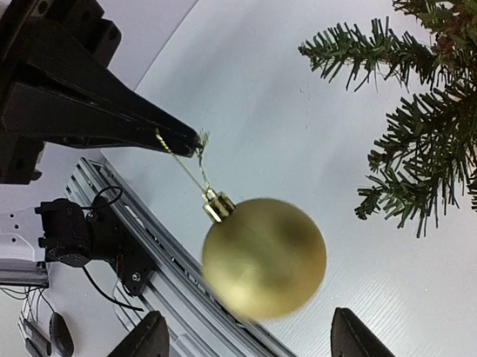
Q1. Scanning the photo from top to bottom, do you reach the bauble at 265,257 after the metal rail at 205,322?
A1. No.

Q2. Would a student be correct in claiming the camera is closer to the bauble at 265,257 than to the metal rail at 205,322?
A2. Yes.

